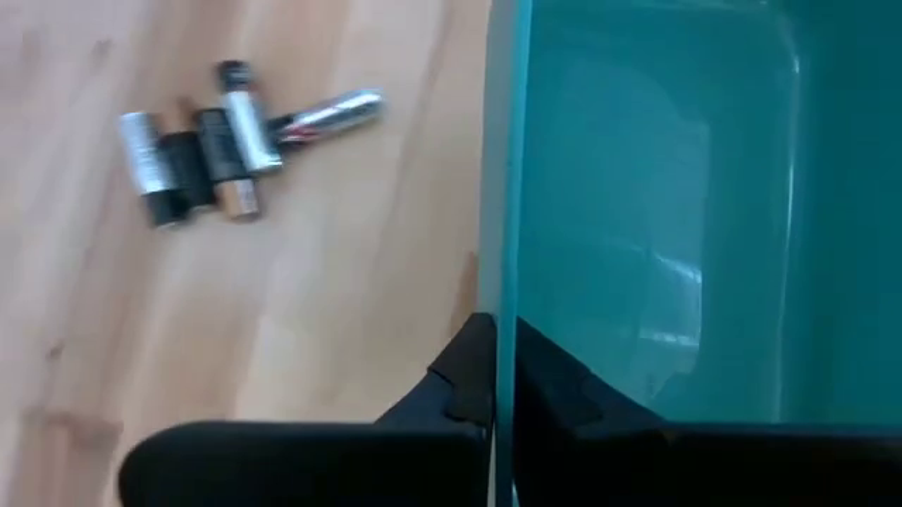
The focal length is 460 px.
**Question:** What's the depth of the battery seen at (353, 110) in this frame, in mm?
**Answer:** 205

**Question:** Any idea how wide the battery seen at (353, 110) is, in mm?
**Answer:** 14

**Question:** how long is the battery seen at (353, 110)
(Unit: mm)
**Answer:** 52

